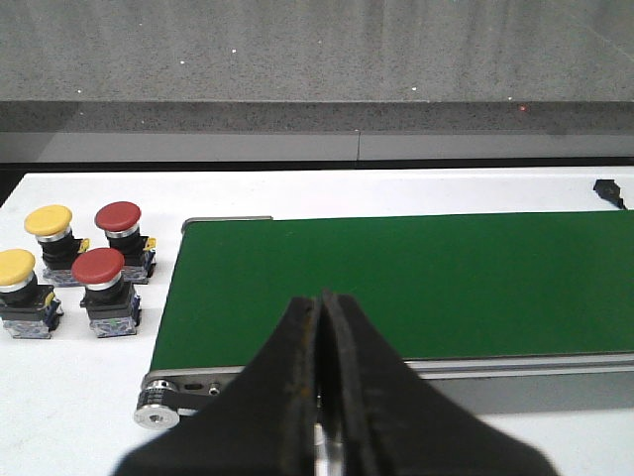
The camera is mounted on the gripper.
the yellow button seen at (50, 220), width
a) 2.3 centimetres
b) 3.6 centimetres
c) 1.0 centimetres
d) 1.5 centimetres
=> b) 3.6 centimetres
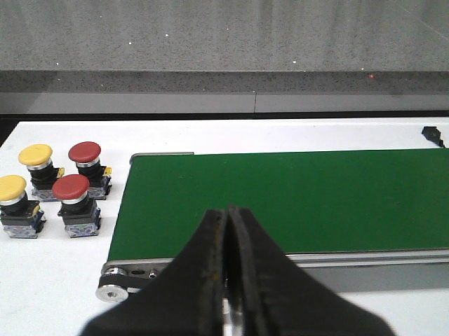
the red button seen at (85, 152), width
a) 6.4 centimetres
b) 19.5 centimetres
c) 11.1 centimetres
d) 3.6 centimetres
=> d) 3.6 centimetres
